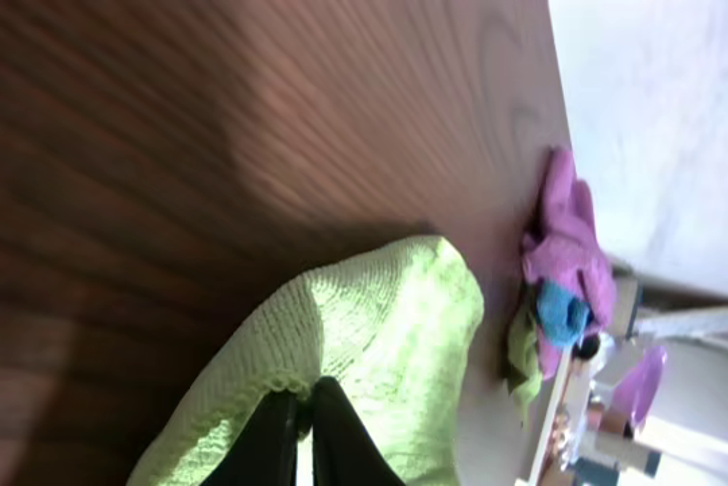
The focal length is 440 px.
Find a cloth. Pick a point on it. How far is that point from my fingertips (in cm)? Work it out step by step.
Where the fingertips would meet: at (296, 398), depth ≈ 9.5 cm
Cloth: at (562, 311), depth ≈ 47.6 cm
Ahead = object depth - fingertip depth = 47.6 - 9.5 = 38.1 cm
Right of the fingertips ≈ 28.7 cm
Down from the fingertips ≈ 4.0 cm
Distance = √(ahead² + right² + down²) = √(38.1² + 28.7² + 4.0²) = 47.9 cm
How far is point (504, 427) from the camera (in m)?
0.615
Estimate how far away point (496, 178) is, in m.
0.347
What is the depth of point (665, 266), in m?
1.074
